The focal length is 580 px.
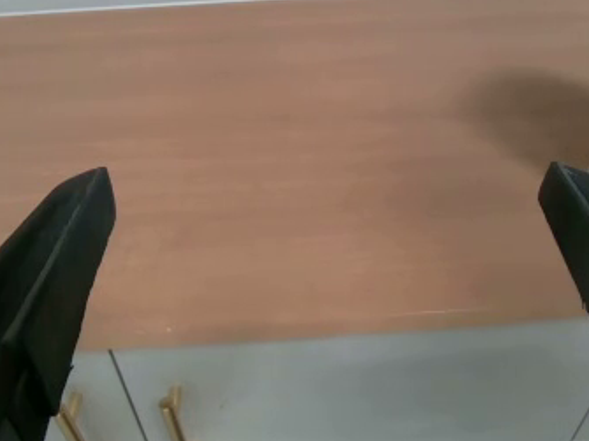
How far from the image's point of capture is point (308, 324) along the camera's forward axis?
387 mm

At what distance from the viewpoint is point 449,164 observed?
1.702 feet

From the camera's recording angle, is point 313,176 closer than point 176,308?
No

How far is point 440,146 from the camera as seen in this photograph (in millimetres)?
541

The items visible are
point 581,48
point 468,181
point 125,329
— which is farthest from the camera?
point 581,48

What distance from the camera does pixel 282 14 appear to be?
31.18 inches

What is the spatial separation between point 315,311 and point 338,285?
0.096 feet

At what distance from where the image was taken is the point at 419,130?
0.560 metres

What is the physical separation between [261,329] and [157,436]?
0.551ft

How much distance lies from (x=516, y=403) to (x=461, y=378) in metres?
0.079

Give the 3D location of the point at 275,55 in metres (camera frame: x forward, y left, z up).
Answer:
(0.695, 0.024, 0.202)

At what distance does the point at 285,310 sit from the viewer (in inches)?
15.55

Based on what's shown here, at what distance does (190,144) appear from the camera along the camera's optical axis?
547 millimetres

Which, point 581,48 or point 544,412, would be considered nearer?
point 544,412

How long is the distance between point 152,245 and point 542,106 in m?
0.422

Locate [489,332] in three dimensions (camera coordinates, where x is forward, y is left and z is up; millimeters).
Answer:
(402, -136, -78)

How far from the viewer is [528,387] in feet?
1.560

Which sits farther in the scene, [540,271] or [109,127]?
[109,127]

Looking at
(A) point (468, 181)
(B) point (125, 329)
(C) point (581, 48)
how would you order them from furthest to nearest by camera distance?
(C) point (581, 48)
(A) point (468, 181)
(B) point (125, 329)

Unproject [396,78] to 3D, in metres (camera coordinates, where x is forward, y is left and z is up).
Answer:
(0.647, -0.115, 0.162)

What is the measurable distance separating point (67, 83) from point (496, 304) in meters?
0.518

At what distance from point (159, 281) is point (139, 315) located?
0.106ft

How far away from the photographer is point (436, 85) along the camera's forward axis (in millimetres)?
631
